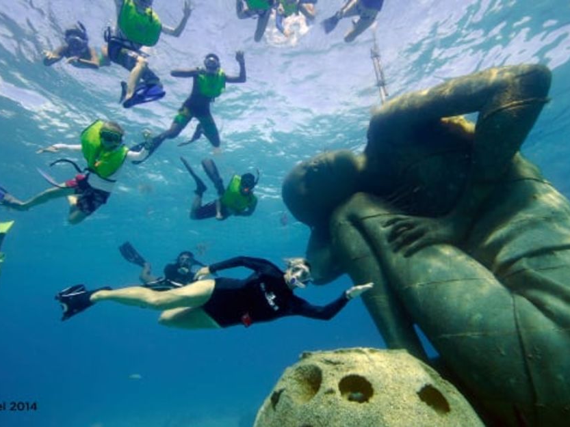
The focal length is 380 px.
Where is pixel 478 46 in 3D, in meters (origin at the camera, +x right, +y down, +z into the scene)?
(7.34, -6.33, 14.14)

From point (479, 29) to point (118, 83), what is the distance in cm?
1386

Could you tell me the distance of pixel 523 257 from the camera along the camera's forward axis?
378 centimetres

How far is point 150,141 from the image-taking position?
8085 millimetres

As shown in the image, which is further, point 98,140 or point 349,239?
point 98,140

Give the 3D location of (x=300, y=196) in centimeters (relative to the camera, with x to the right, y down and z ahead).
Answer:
(25, -28, 609)

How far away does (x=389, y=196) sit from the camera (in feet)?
18.4

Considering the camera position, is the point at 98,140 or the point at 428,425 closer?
the point at 428,425

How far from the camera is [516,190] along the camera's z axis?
4425 mm

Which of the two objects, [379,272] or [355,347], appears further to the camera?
[379,272]

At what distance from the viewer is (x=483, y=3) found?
478 inches

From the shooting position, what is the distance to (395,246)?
4.58 m

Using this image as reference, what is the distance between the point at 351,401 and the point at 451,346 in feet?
6.55

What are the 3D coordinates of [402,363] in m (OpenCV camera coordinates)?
(0.72, 0.92, 2.29)

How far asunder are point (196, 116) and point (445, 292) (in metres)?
8.90

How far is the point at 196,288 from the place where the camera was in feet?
15.8

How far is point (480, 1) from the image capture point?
1206cm

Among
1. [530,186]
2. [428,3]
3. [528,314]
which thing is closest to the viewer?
[528,314]

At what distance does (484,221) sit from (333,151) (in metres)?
2.50

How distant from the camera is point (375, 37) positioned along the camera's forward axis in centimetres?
1333

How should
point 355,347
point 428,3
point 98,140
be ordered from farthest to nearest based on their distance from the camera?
point 428,3 > point 98,140 > point 355,347

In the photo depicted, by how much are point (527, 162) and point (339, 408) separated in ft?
14.2

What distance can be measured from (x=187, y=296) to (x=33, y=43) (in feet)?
44.6
